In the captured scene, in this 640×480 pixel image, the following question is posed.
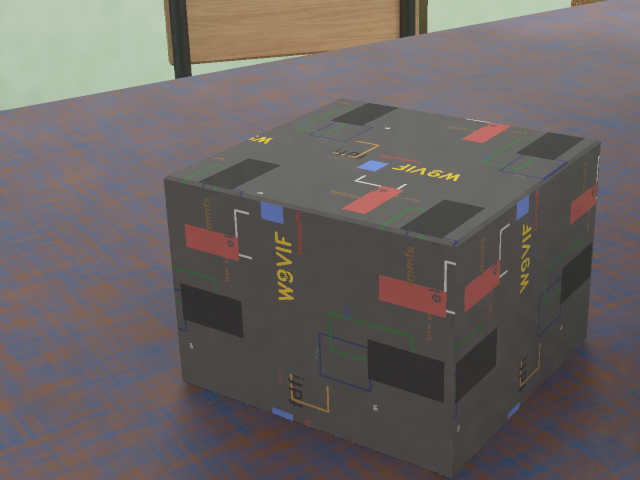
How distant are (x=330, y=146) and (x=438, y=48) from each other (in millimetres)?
369

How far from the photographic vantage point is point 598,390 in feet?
0.971

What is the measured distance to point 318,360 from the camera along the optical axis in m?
0.273

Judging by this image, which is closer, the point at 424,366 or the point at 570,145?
the point at 424,366

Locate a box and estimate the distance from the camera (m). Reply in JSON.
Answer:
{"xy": [385, 273], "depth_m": 0.251}

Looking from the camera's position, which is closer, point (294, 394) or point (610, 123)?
point (294, 394)

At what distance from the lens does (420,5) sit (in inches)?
99.29

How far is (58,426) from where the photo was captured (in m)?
0.288

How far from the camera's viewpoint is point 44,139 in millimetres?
513

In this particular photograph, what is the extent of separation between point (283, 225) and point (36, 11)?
3411 millimetres

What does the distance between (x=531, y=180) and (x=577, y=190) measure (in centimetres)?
2.6

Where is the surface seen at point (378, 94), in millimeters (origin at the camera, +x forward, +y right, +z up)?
(565, 30, 75)

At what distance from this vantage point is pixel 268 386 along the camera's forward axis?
287 mm

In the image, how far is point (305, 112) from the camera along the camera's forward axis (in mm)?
540

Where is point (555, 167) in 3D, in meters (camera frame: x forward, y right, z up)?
(0.278, 0.060, 0.018)

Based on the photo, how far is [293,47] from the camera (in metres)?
1.812

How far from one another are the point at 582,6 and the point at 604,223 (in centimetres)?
38.4

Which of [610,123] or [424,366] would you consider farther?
[610,123]
